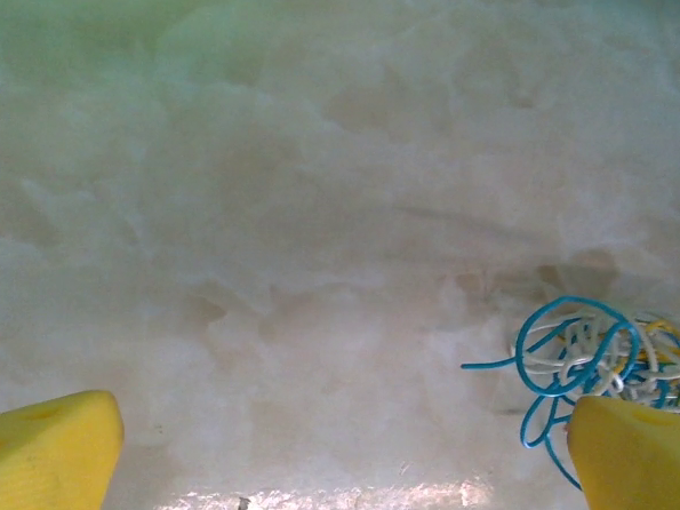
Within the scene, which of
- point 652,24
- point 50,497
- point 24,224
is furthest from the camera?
point 652,24

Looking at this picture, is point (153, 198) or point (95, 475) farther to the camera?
point (153, 198)

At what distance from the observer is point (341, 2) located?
16.1 cm

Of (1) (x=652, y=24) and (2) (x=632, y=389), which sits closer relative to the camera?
(2) (x=632, y=389)

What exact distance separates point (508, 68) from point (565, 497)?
6.90 inches

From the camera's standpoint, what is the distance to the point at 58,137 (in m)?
0.138

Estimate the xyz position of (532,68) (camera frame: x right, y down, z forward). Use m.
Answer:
(0.078, -0.076, 0.180)

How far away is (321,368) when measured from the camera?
0.158 metres

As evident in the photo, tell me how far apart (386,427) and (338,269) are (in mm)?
60

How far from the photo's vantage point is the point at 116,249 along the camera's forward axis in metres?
0.142

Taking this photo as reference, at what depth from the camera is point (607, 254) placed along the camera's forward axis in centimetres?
18.8

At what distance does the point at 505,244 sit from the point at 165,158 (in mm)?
129

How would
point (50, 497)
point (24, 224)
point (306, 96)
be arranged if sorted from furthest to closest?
point (306, 96) > point (24, 224) > point (50, 497)

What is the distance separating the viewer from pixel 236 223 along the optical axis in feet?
0.496

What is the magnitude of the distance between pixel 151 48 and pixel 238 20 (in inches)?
1.20

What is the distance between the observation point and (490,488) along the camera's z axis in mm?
173

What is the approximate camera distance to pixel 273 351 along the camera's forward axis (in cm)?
15.4

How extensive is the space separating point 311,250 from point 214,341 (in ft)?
0.146

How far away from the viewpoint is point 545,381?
0.589ft

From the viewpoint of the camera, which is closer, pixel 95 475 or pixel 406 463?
pixel 95 475

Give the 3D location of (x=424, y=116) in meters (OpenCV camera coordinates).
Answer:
(0.032, -0.052, 0.168)

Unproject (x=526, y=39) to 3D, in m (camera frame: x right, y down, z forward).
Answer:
(0.075, -0.087, 0.180)

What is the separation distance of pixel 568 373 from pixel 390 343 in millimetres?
77
